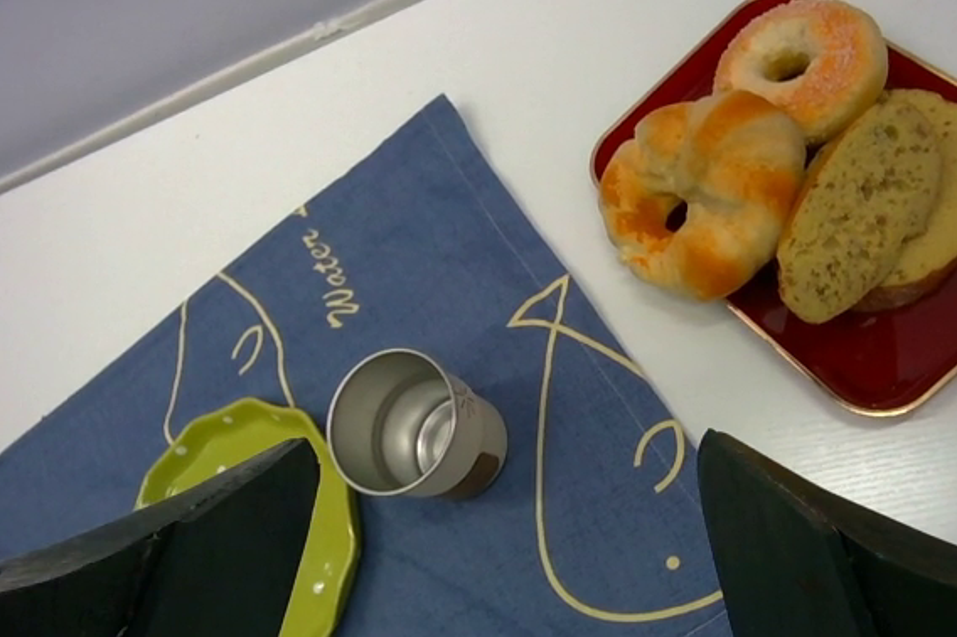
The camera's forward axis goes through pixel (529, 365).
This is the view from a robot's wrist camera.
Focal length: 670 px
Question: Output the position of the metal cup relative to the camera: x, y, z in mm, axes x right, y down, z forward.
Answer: -69, 40, 396

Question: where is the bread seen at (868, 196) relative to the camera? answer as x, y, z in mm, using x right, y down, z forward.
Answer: 163, -81, 317

